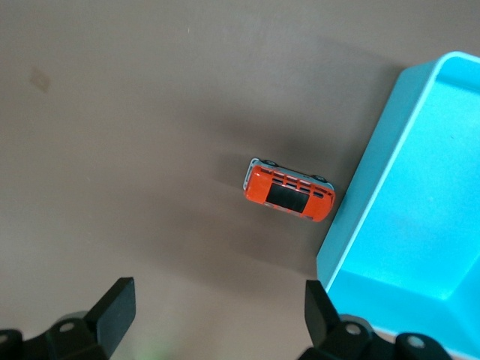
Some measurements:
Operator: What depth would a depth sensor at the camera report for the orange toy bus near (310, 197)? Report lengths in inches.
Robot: 14.2
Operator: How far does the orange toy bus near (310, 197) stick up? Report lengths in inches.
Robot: 2.3
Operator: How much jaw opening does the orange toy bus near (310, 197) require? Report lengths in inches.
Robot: 2.1
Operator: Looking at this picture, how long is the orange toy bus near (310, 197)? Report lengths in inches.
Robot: 4.5
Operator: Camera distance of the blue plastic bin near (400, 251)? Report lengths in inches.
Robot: 17.0
